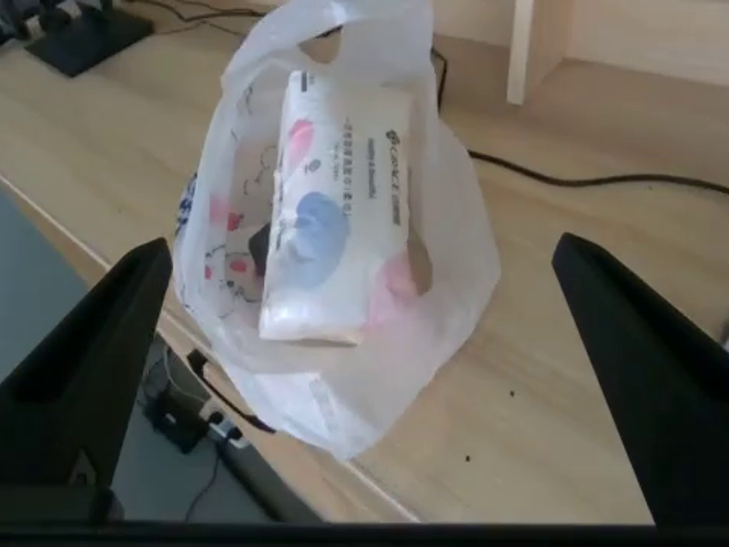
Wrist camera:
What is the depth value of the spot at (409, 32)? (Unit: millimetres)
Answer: The spot at (409, 32) sits about 434 mm away.
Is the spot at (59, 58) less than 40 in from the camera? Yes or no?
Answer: yes
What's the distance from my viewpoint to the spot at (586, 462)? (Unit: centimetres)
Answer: The camera is 31 cm from the spot at (586, 462).
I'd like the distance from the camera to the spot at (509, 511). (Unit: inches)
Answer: 12 in from the camera.
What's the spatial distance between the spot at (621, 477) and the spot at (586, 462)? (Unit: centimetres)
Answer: approx 2 cm
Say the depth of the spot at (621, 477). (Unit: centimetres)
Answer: The camera is 30 cm from the spot at (621, 477).
